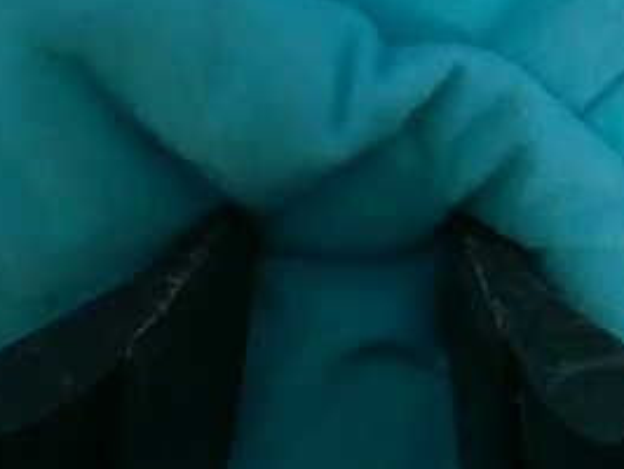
[INFO] dist the spot at pixel (310, 188) to the spot at pixel (442, 381) (centimeters): 3.7
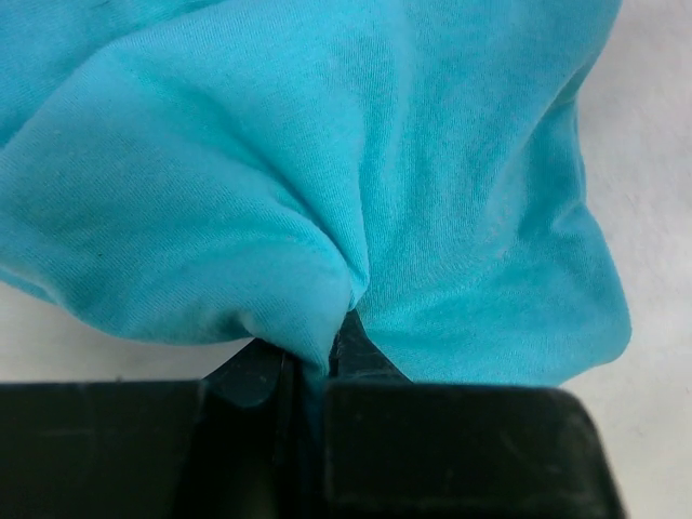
[INFO] dist the spot at pixel (356, 236) to the spot at pixel (263, 291) (centimeters): 3.9
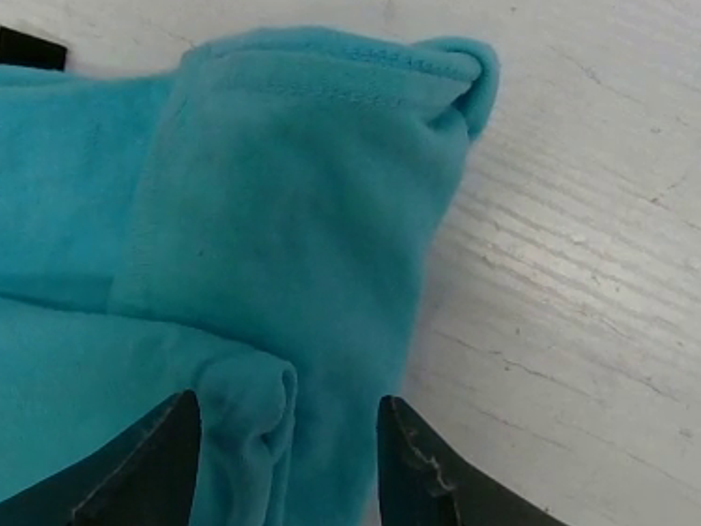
[INFO] dist the spot at pixel (129, 470) to the spot at pixel (587, 60) (centimeters): 13.5
